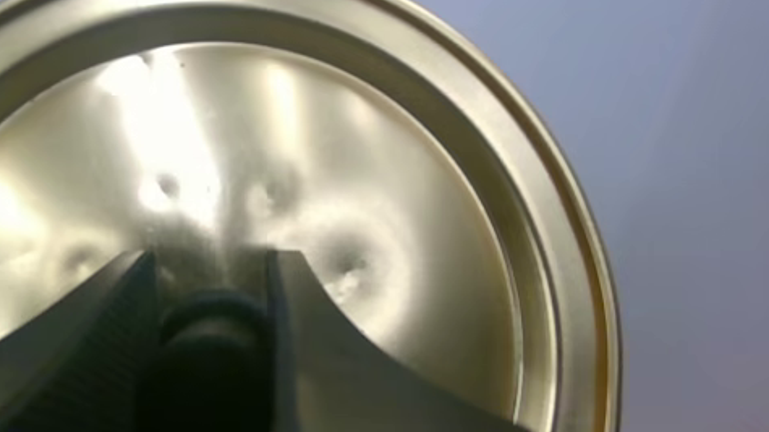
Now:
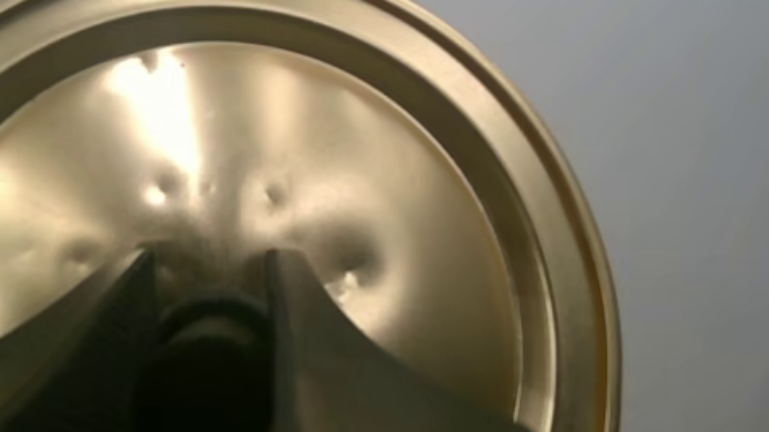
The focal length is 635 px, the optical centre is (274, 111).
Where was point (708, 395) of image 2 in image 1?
hidden
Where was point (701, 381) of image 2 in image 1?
hidden
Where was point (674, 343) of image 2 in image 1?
hidden
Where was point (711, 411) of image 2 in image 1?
hidden
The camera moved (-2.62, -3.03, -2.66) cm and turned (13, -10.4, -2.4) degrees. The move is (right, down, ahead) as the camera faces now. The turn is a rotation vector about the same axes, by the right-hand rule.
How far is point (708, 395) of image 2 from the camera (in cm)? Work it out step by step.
Match in image 1: hidden, so can't triangulate
Depth ~ 30.4 cm
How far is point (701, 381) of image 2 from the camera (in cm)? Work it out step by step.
Match in image 1: hidden, so can't triangulate
Depth ~ 30.5 cm
